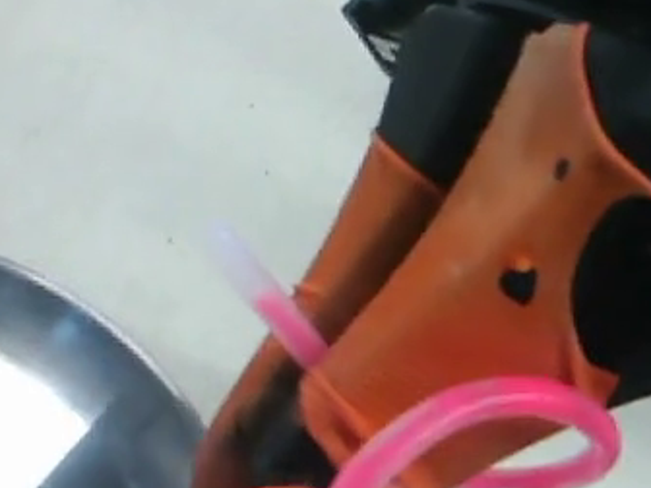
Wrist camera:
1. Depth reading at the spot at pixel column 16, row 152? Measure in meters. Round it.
0.33 m.
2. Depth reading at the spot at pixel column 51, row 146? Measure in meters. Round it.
0.34 m.
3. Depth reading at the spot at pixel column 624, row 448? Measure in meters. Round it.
0.36 m.
